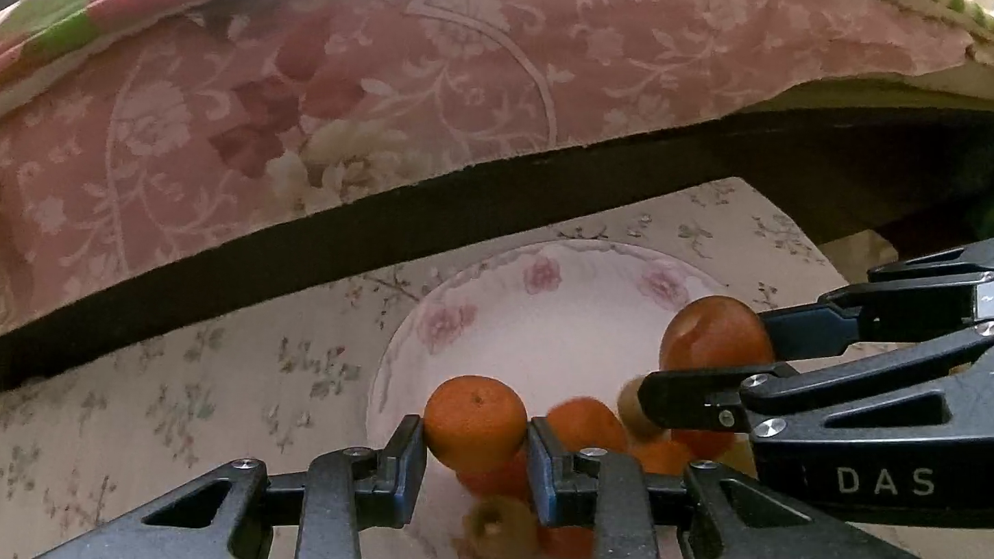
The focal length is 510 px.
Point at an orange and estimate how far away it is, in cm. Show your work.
Location: (476, 421)
Edges: (471, 472), (477, 376)
Size in the image = √((477 - 471)² + (472 - 376)²) = 96 px
Real size ≈ 2.8 cm
Depth = focal length · real size / size in the image = 510 · 2.8 / 96 = 14.9 cm
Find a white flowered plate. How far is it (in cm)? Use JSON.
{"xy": [559, 319], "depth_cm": 25.6}
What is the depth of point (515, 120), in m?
0.261
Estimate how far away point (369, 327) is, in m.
0.273
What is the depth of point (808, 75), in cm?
29.3
